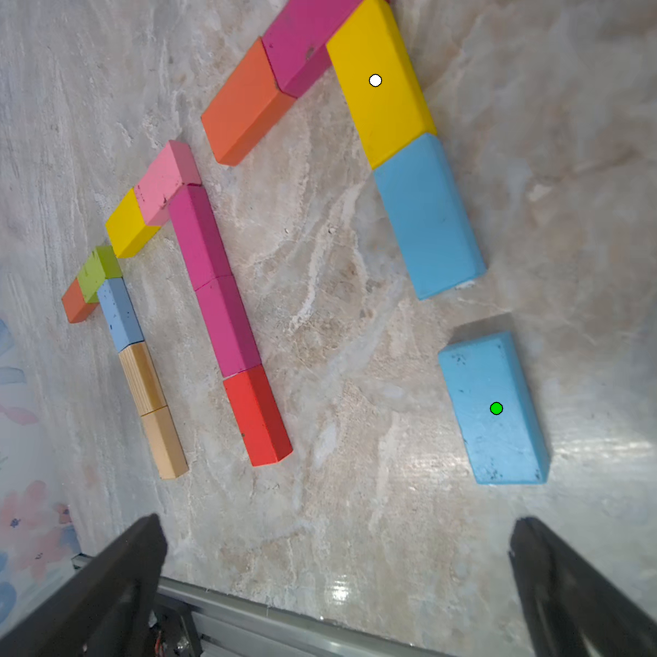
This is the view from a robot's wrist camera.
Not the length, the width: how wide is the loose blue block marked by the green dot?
3.1 centimeters
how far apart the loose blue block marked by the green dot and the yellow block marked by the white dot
13.8 centimeters
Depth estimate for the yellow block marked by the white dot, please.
15.6 centimeters
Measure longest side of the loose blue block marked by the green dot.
5.9 centimeters
